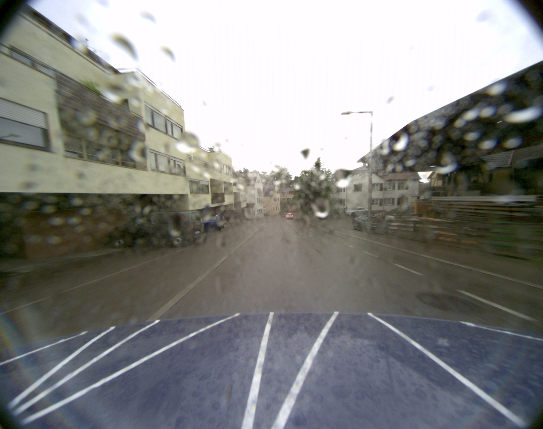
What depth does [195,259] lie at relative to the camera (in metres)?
7.06

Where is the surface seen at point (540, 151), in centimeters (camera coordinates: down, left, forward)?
(-614, -2542, 1808)

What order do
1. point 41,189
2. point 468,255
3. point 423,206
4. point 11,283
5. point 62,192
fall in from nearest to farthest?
point 11,283
point 41,189
point 62,192
point 468,255
point 423,206

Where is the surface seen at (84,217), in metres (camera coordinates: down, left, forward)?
(0.05, 9.02, 9.16)

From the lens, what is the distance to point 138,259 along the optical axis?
7843 millimetres

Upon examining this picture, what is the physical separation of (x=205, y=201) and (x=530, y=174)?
104 ft

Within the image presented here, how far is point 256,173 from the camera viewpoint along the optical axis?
4823 centimetres

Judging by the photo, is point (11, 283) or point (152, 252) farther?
point (152, 252)

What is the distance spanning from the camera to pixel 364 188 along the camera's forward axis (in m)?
32.8

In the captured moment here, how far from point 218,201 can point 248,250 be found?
45.7 ft

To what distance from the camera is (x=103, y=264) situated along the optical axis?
710 cm

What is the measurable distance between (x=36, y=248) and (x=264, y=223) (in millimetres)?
24163

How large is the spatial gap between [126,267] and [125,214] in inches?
254

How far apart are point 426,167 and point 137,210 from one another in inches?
1124

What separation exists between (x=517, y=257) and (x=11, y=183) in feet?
49.4

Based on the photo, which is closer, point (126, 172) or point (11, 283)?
point (11, 283)

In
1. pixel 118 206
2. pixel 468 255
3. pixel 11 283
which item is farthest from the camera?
pixel 118 206

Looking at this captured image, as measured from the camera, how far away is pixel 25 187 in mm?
5844

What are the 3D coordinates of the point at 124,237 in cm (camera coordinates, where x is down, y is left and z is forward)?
(106, 740, 953)

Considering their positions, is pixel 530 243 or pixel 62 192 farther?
pixel 62 192

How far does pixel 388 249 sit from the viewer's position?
8.57 metres

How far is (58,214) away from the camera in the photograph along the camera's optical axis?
319 inches

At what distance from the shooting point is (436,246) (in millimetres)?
7752
